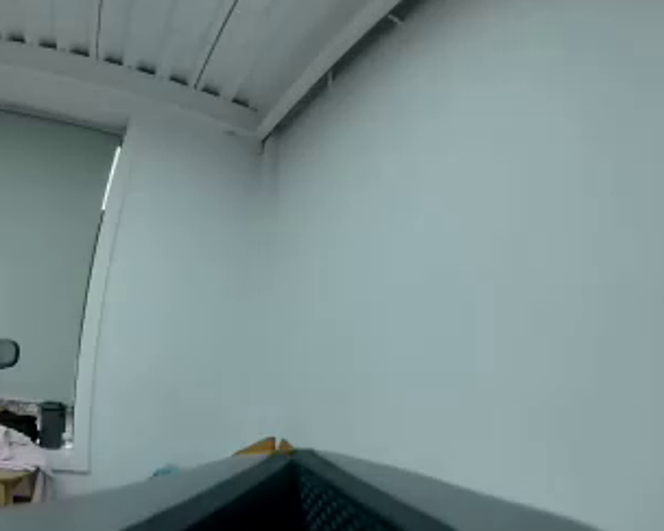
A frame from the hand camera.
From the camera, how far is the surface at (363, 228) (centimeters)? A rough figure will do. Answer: 141 centimeters from the camera.
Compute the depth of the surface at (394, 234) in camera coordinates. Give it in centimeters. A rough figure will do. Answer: About 125 centimeters from the camera.
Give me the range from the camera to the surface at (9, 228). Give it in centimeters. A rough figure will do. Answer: Roughly 151 centimeters.
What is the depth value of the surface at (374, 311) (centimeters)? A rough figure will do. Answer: The surface at (374, 311) sits about 124 centimeters away.
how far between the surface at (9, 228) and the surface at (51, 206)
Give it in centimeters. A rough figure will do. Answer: Roughly 31 centimeters.
